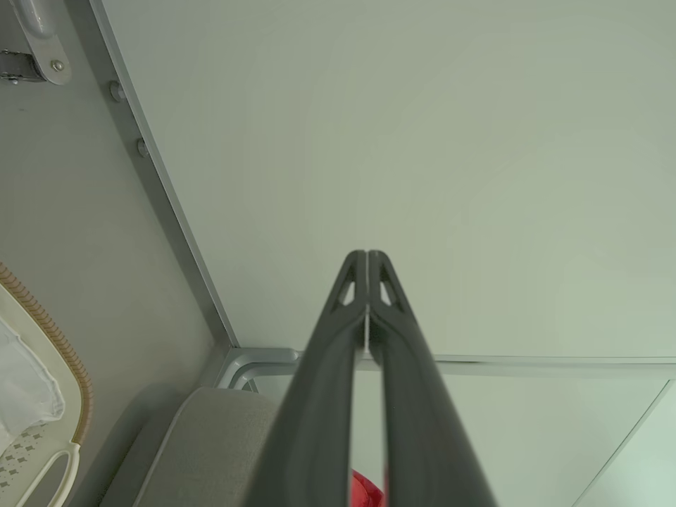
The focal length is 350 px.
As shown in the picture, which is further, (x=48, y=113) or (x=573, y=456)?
(x=573, y=456)

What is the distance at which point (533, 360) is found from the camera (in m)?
0.809

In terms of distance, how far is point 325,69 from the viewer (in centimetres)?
50.3

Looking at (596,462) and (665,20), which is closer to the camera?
(665,20)

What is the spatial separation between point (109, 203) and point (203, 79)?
0.279 m

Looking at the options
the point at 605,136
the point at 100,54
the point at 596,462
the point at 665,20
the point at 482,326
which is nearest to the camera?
the point at 665,20

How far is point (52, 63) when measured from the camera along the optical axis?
0.432 metres

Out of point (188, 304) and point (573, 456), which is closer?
point (188, 304)

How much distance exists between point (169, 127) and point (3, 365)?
1.352ft

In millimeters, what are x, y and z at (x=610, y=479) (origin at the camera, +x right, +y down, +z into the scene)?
(910, 761, 1065)

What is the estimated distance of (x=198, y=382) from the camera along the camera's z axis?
88.0 centimetres

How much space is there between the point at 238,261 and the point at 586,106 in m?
0.687

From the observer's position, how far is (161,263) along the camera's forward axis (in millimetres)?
753

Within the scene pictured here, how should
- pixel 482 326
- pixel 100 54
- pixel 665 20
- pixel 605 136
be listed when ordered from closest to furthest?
1. pixel 665 20
2. pixel 605 136
3. pixel 100 54
4. pixel 482 326

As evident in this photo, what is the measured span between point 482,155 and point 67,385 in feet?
2.130

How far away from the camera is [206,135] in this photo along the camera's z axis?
0.593 metres

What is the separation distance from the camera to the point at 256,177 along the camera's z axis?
0.627m

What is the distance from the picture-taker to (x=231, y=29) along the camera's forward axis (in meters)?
0.489

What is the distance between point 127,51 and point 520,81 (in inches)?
23.59

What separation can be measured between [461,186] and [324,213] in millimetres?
253

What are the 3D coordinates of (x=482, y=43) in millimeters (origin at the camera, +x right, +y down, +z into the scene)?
(201, -292, 447)

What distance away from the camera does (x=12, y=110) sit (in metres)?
0.452

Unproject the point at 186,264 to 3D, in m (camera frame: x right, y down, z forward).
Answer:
(-0.360, 0.025, 0.839)
